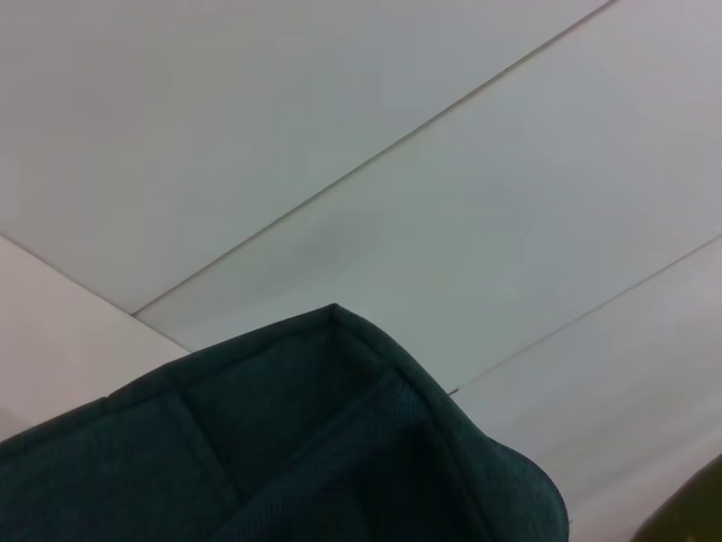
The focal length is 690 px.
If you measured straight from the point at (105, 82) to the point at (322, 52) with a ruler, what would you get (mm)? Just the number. 122
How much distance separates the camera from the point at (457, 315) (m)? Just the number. 0.645
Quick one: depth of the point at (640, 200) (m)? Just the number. 0.609
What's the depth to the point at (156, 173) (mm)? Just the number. 426
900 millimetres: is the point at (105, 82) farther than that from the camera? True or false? False
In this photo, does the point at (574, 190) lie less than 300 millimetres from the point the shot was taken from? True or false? False
